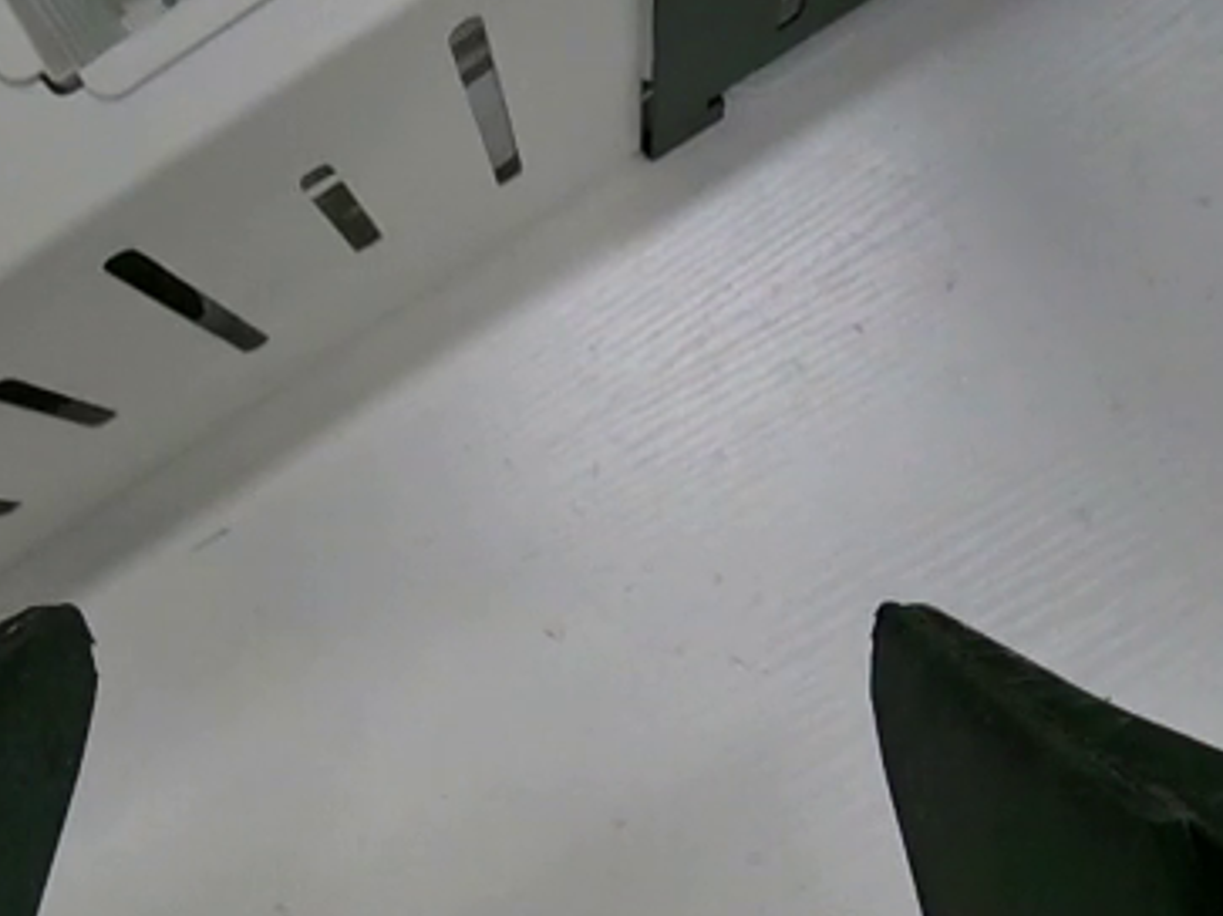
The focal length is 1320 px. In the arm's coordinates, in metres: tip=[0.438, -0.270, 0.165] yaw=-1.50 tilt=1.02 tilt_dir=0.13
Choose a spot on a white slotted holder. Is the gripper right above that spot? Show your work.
White slotted holder: pixel (402, 82)
Where the gripper would land: (561, 647)
Gap right in the image ≈ -0.014 m
Gap up in the image ≈ 0.083 m
Image right, in the arm's axes = (cos(yaw), sin(yaw)) = (cos(-1.50), sin(-1.50)) = (0.071, -0.997)
Image up, in the arm's axes = (-sin(yaw), cos(yaw)) = (0.997, 0.071)
Move = gap right · image right + gap up · image up = -0.014 · (0.071, -0.997) + 0.083 · (0.997, 0.071) = (0.082, 0.020) m
New position = tip + move = (0.438, -0.270) + (0.082, 0.020) = (0.520, -0.250) m
Distance to move = √(0.082² + 0.020²) = 0.084 m
Lined up (within 0.02 m)? 0.084 ≥ 0.02, so no
